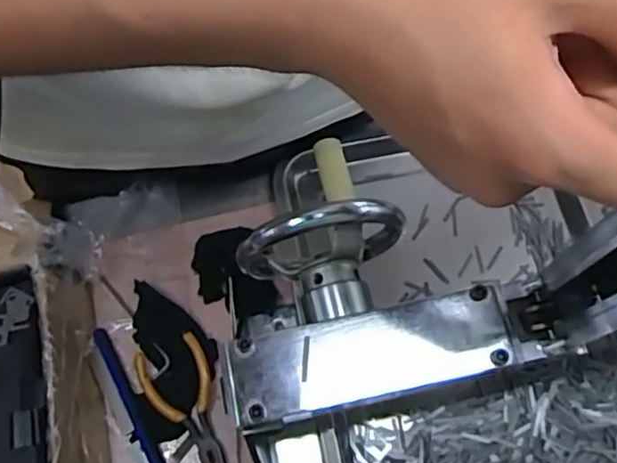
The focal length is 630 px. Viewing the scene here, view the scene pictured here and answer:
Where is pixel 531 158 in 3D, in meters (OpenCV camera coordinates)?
(0.064, -0.021, 0.183)

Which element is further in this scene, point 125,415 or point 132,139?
point 125,415

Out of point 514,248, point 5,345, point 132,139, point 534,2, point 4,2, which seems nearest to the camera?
point 534,2

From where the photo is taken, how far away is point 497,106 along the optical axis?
180 mm

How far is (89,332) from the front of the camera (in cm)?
51.7

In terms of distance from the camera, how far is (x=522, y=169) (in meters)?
0.186

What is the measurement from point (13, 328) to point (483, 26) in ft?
1.395

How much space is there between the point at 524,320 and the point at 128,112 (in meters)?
0.260

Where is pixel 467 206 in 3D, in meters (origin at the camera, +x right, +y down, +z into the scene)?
(0.135, -0.023, 0.545)

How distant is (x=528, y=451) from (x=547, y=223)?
7.21 inches

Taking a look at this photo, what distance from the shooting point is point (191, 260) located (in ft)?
1.739

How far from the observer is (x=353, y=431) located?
1.588 feet

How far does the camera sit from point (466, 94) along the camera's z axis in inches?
7.18

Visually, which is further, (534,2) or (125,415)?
(125,415)

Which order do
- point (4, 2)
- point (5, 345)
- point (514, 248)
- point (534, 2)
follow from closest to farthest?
point (534, 2) → point (4, 2) → point (5, 345) → point (514, 248)

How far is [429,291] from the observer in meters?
0.525

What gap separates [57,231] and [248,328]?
0.164m

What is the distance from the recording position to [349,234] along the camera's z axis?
0.384 m

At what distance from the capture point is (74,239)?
49.6cm

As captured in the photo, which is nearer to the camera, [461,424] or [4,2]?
[4,2]

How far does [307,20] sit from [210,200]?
14.97 inches

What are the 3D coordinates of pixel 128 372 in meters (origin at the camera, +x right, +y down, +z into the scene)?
(-0.143, 0.110, 0.502)

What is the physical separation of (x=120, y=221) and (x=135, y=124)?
0.595ft
